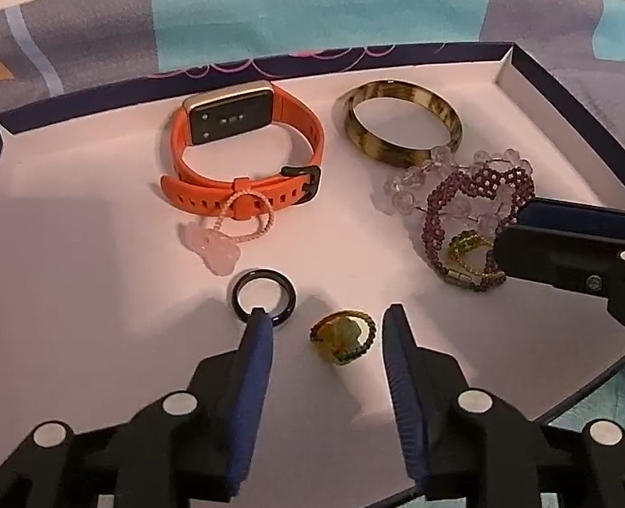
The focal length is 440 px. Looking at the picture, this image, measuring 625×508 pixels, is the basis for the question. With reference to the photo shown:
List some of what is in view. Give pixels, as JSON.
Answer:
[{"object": "green bead ring", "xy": [341, 335]}]

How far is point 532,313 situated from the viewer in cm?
16.2

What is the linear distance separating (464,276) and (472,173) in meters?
0.051

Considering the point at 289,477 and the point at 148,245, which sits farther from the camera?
the point at 148,245

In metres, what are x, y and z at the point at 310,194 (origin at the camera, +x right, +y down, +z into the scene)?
(-0.001, -0.024, 0.180)

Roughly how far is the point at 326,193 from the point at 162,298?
81mm

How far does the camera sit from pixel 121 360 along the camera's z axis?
0.449 feet

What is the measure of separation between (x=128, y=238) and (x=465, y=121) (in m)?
0.183

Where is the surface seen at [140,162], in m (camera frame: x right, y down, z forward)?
(-0.077, -0.039, 0.185)

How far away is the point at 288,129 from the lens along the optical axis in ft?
0.677

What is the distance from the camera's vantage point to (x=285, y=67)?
0.201 m

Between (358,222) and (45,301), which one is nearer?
(45,301)

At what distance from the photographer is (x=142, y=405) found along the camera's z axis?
0.130m

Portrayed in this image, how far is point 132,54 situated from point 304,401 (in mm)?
225

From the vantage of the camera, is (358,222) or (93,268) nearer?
(93,268)

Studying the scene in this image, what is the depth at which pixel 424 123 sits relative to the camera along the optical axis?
0.726 feet

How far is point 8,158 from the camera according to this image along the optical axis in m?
0.168

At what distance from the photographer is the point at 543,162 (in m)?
0.216
